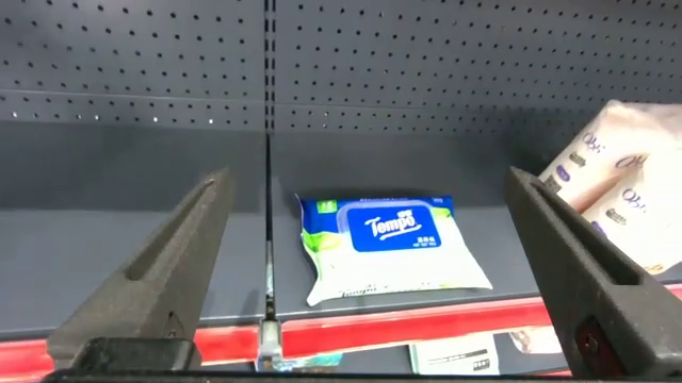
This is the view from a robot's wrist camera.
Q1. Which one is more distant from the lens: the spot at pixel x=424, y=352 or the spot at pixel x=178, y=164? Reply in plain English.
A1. Of the spot at pixel x=424, y=352 and the spot at pixel x=178, y=164, the one with the larger depth is the spot at pixel x=424, y=352.

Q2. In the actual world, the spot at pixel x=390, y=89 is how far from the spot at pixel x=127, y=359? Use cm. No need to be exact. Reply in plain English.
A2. Taking depth into account, the spot at pixel x=390, y=89 and the spot at pixel x=127, y=359 are 50 cm apart.

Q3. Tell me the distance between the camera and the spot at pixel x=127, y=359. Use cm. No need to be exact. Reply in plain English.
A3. The distance from the camera to the spot at pixel x=127, y=359 comes out to 6 cm.

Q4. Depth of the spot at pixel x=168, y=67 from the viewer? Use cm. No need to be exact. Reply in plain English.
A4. The range from the camera to the spot at pixel x=168, y=67 is 44 cm.

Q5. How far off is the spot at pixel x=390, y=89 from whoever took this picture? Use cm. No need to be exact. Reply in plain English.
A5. The spot at pixel x=390, y=89 appears at a camera distance of 51 cm.

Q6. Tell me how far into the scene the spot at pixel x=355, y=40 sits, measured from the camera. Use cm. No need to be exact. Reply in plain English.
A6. The camera is separated from the spot at pixel x=355, y=40 by 46 cm.

